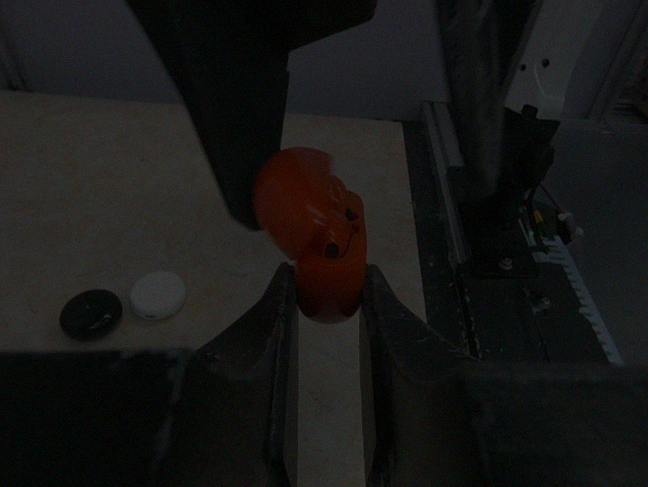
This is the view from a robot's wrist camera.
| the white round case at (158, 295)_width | 4.8 cm |
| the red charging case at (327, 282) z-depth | 11.2 cm |
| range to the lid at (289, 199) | 11.8 cm |
